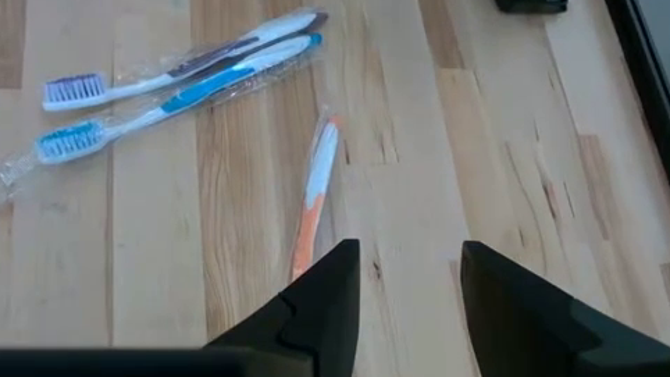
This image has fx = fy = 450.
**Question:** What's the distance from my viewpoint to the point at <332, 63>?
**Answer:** approximately 0.318 m

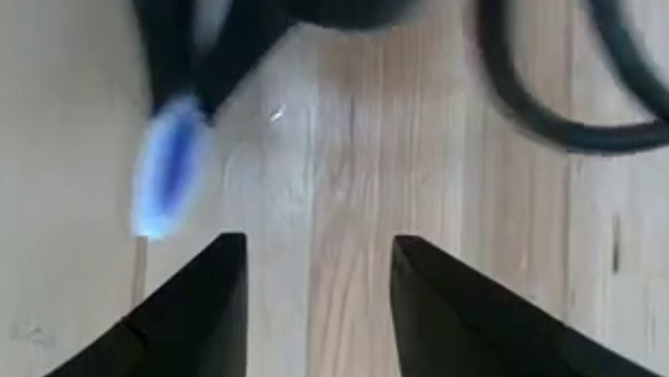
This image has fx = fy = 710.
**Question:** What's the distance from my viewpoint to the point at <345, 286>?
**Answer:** approximately 0.196 m

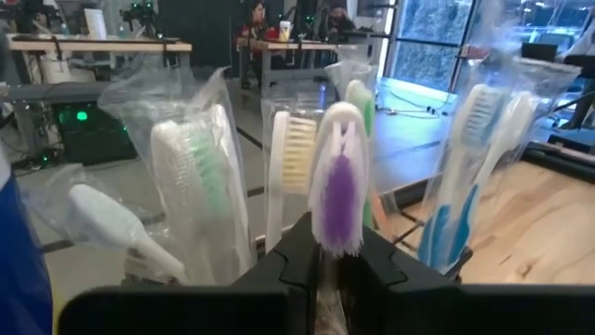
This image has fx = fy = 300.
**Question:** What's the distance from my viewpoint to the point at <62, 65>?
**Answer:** approximately 2.310 m

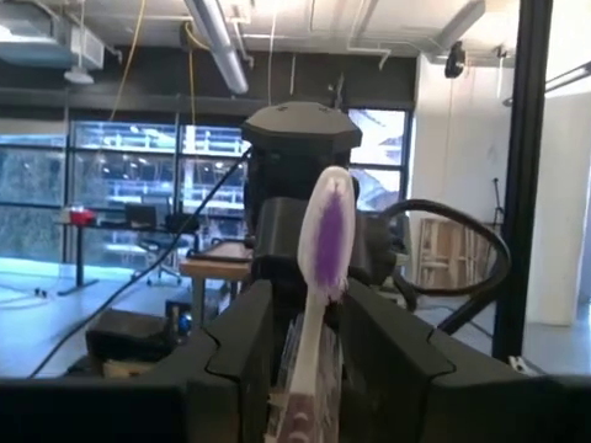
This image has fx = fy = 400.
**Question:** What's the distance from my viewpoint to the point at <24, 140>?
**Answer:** approximately 4.550 m

